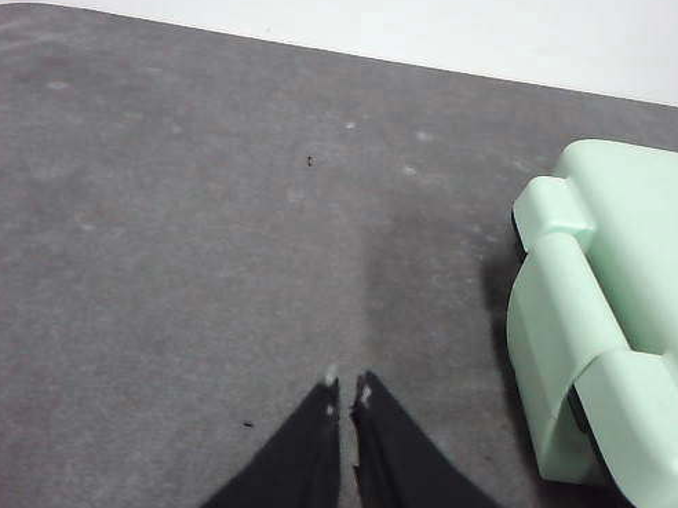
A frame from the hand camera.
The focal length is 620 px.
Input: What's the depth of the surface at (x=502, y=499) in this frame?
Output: 0.244 m
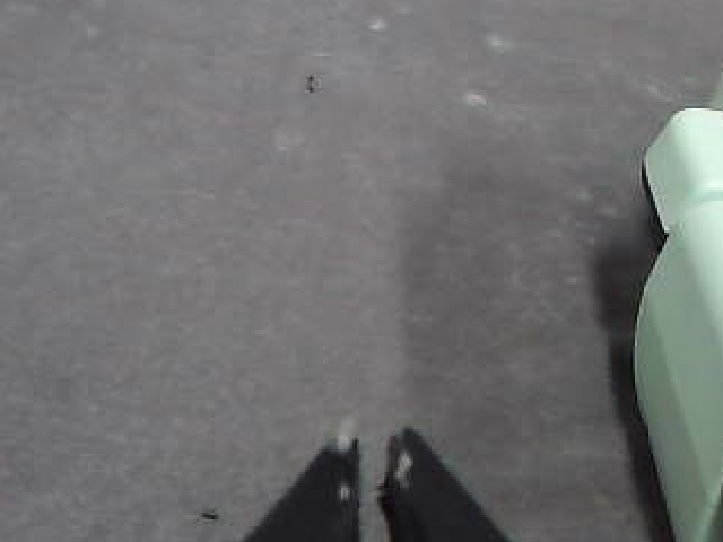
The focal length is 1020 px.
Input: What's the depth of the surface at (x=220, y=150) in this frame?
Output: 0.398 m
